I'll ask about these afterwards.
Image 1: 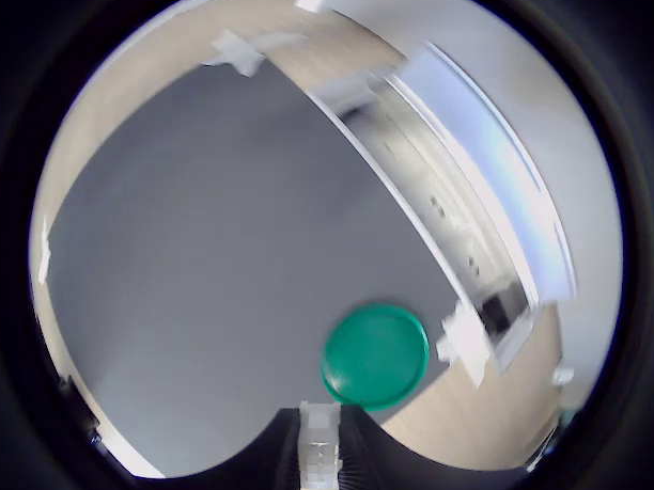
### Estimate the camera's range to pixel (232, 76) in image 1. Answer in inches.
8.7 in

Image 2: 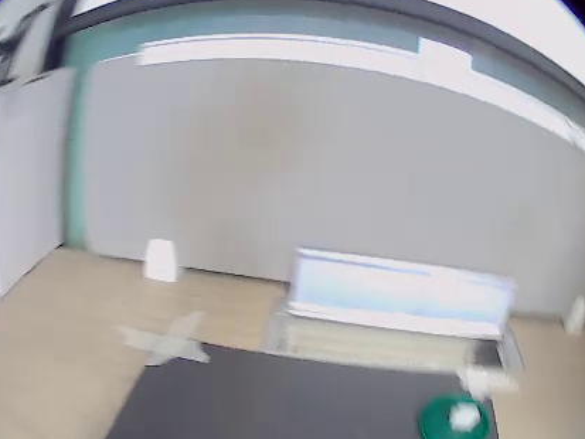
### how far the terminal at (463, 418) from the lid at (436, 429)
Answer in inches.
1.4 in

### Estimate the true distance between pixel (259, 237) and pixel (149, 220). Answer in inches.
6.3 in

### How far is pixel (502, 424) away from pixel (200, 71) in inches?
21.0 in

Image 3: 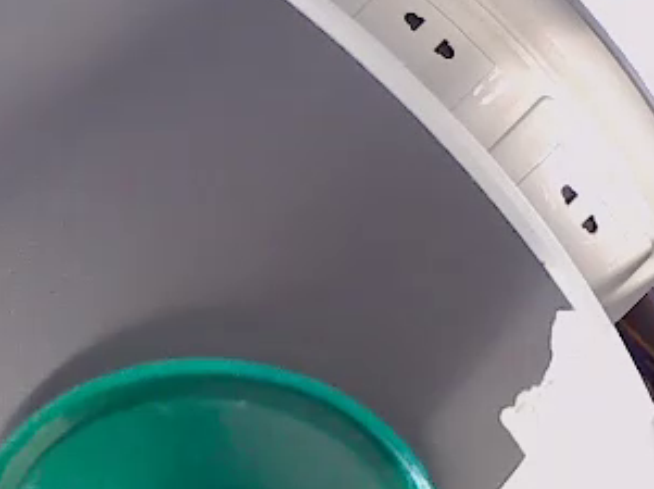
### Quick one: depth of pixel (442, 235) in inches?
4.1 in

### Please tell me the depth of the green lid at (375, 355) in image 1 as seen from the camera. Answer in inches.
8.3 in

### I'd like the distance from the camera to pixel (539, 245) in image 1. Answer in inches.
8.7 in

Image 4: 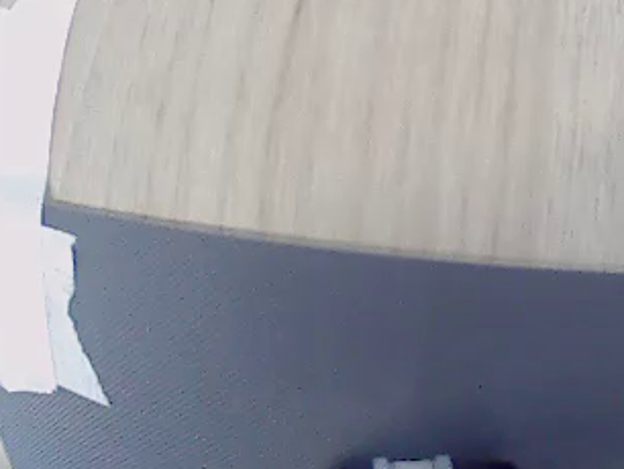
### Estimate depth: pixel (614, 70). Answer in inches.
2.9 in

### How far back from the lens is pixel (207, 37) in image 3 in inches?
4.0 in

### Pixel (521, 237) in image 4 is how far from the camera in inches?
3.1 in

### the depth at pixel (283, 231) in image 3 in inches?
3.9 in

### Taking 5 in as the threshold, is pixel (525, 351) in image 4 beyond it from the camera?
no

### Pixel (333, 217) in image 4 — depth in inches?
3.2 in

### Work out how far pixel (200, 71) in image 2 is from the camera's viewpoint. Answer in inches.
17.0 in

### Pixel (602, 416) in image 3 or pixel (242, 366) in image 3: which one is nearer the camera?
pixel (242, 366) in image 3

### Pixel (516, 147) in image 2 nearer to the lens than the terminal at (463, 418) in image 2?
no

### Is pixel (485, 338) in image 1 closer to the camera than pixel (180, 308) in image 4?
no

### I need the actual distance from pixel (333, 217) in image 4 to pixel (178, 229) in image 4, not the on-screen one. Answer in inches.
0.9 in

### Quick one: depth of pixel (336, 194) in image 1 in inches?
8.8 in

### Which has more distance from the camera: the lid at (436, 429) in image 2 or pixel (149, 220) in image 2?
pixel (149, 220) in image 2

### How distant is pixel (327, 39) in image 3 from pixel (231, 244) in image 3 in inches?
1.6 in

